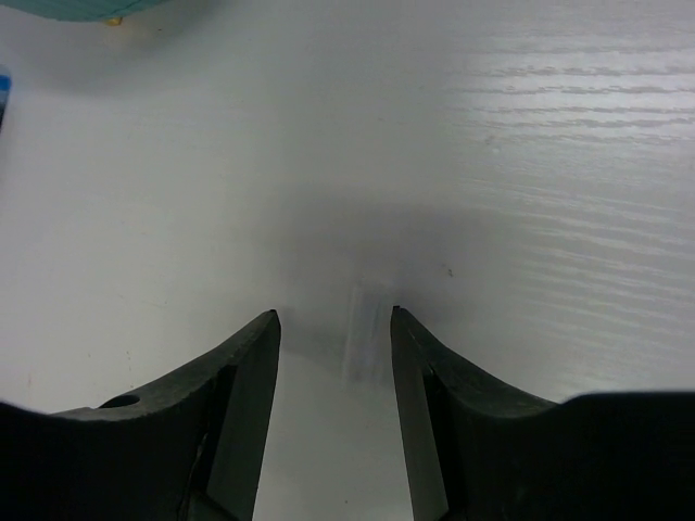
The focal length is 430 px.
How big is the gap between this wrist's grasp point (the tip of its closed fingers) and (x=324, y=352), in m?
0.02

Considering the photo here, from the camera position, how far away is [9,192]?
0.20 metres

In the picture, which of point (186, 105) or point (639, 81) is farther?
point (186, 105)

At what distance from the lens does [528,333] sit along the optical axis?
0.14 meters

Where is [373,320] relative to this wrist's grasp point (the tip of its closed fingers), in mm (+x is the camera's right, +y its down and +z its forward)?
(14, 1, 7)

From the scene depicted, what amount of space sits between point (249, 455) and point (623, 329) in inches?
4.59

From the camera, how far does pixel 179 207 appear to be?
171 millimetres

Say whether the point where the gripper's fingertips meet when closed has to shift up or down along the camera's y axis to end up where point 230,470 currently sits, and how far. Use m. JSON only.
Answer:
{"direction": "down", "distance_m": 0.025}

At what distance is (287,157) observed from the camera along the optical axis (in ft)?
0.51

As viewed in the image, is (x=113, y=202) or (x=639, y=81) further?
(x=113, y=202)

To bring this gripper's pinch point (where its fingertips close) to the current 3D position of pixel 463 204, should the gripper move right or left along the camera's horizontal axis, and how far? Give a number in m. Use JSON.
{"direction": "right", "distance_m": 0.042}

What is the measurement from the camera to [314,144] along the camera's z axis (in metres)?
0.15

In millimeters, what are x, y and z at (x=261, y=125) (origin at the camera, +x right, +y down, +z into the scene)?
(-32, -50, 156)

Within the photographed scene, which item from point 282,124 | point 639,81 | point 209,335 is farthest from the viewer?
point 209,335

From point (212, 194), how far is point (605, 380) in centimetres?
15.3

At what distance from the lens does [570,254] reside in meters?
0.13

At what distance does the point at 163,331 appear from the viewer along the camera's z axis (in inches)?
7.24

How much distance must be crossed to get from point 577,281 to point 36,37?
0.753 feet

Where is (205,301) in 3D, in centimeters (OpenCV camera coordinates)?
(-5.9, 1.5, 17.5)

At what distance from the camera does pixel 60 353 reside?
0.20 m

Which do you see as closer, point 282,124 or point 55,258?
point 282,124

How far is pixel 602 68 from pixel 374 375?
12.2cm

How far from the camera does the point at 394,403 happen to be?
159 mm

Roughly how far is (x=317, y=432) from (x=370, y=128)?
117 millimetres

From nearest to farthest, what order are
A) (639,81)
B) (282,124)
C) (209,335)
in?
(639,81) < (282,124) < (209,335)

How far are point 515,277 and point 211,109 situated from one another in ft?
0.41

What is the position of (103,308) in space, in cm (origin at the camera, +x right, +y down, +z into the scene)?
(-11.1, 2.0, 19.1)
